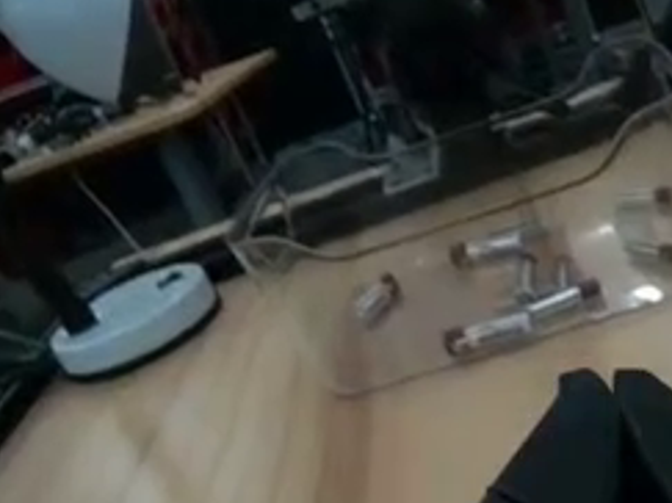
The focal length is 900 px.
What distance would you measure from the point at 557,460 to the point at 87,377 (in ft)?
2.190

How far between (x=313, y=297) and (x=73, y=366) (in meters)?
0.285

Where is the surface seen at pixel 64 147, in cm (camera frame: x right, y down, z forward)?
(-75.7, -29.8, 277.3)

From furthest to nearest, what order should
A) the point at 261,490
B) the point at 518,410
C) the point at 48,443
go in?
the point at 48,443 → the point at 261,490 → the point at 518,410

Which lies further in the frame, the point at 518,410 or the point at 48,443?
the point at 48,443

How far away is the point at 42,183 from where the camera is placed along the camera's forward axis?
3.156m

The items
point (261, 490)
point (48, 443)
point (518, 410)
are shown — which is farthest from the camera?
point (48, 443)

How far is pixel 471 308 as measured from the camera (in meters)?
0.468

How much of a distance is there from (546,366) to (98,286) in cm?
50.8

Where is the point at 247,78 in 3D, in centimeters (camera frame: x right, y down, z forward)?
(-25.8, -53.4, 287.7)

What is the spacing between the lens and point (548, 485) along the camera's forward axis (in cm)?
7.2

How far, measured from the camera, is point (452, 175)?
457 millimetres

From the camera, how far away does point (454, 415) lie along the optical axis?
0.442 meters

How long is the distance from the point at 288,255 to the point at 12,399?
32.6cm

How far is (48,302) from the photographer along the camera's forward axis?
0.699m

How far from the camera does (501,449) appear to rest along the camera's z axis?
1.316 ft

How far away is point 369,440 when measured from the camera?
0.456m

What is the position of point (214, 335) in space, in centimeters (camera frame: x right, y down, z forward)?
(-8.5, 6.1, 68.2)

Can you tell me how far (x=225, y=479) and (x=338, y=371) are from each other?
0.262 feet

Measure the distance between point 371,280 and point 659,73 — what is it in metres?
0.189

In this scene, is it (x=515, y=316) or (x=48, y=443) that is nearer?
(x=515, y=316)

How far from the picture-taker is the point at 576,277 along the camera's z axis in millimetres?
454
